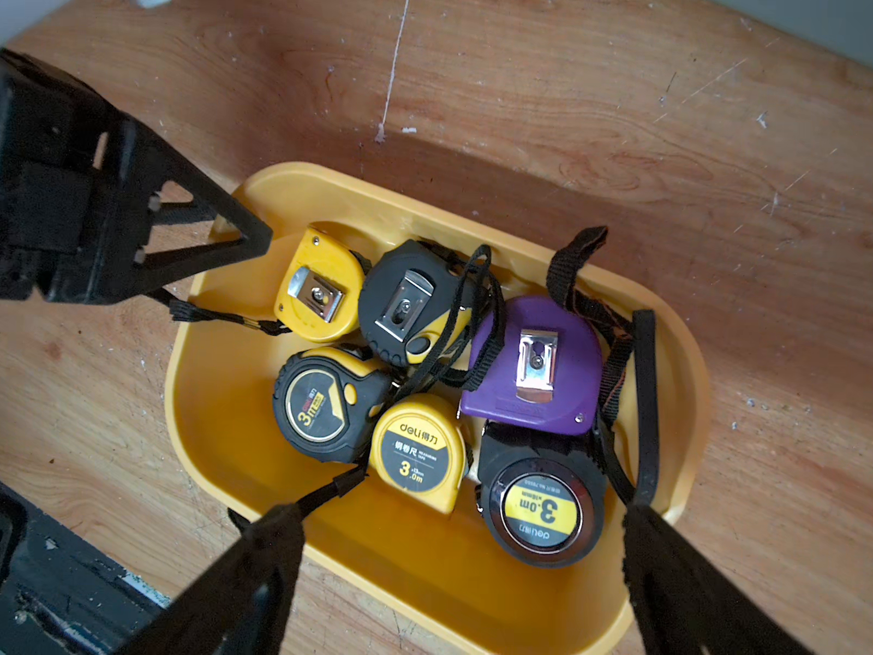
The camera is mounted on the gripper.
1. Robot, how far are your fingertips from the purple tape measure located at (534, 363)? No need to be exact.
9 cm.
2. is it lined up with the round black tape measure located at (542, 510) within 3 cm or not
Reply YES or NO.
NO.
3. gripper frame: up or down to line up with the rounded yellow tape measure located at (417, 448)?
Down.
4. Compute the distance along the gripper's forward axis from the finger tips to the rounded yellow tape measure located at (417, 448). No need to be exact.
8 cm.
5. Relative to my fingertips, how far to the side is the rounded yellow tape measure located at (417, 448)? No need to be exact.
3 cm to the left.
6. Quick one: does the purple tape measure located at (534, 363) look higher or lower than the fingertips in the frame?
Higher.
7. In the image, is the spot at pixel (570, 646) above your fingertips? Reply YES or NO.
NO.
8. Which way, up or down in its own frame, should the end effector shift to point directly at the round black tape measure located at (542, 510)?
Down.
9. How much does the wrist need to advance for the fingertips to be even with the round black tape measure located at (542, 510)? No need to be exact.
5 cm.
